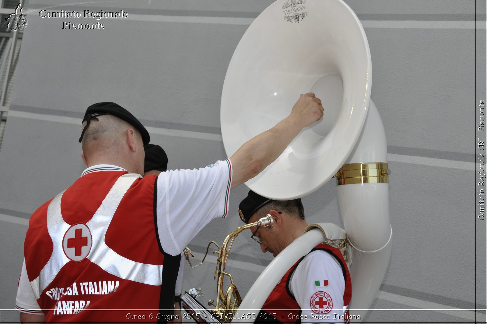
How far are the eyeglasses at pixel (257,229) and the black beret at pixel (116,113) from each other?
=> 2.0 ft
